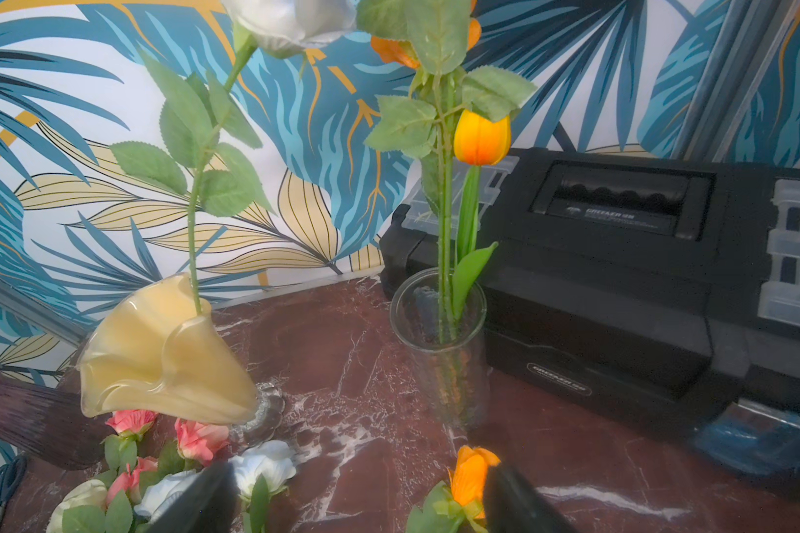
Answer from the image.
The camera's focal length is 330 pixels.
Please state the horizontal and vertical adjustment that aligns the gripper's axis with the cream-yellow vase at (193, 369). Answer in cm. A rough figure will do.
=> It's 17 cm to the left and 13 cm down.
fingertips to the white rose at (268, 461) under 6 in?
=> no
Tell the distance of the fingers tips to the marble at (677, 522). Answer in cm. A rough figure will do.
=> That's about 38 cm.
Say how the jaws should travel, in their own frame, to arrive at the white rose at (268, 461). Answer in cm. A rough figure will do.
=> In the end effector's frame, the offset from the fingertips to the white rose at (268, 461) is 11 cm to the left, 26 cm down and 21 cm forward.
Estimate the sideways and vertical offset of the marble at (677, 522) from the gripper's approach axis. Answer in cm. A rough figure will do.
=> In the tool frame, pointing the fingers straight at the marble at (677, 522) calls for a shift of 29 cm to the right and 22 cm down.
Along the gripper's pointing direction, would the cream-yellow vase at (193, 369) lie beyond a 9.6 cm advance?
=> yes
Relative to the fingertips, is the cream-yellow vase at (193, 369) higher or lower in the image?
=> The cream-yellow vase at (193, 369) is higher in the image.
